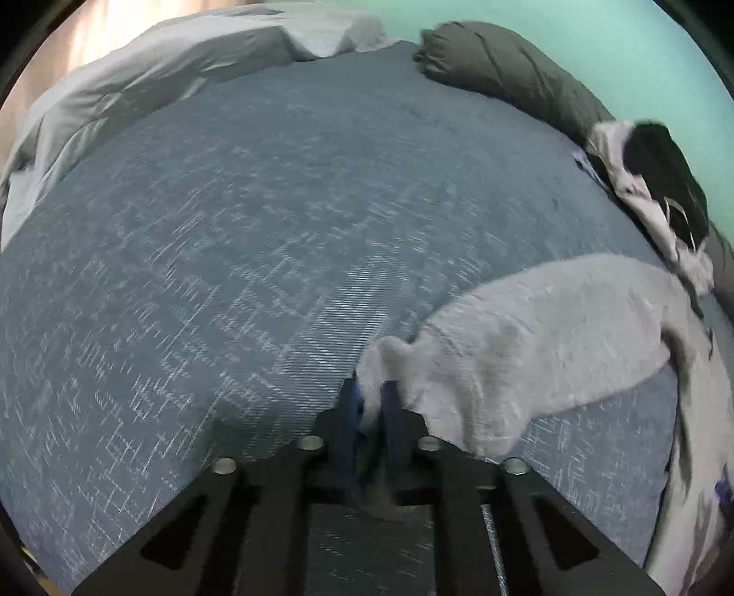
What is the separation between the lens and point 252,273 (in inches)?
5.86

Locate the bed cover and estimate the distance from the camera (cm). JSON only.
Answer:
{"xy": [253, 229], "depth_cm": 16.4}

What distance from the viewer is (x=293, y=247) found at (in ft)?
0.533

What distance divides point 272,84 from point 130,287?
35.4 centimetres

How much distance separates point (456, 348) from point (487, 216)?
13.0cm

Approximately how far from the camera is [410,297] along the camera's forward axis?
15.8 cm

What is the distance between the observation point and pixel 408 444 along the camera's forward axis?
0.082 m

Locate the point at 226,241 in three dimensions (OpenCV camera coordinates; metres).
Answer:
(-0.087, -0.043, 0.156)

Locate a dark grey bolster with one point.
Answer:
(505, 69)

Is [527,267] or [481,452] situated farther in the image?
[527,267]

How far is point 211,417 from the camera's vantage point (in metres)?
0.108

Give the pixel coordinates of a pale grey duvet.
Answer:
(138,87)

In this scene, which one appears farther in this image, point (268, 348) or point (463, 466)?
point (268, 348)

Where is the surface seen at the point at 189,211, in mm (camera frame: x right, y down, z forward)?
(-125, -71, 162)

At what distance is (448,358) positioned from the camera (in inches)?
5.27

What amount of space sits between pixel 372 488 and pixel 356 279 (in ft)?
0.355

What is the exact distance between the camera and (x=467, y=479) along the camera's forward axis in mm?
62

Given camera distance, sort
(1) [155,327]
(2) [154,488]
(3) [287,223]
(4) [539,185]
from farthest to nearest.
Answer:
(4) [539,185] → (3) [287,223] → (1) [155,327] → (2) [154,488]

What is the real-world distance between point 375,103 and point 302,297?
0.299 meters

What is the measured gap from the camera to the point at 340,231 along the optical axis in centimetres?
17.4
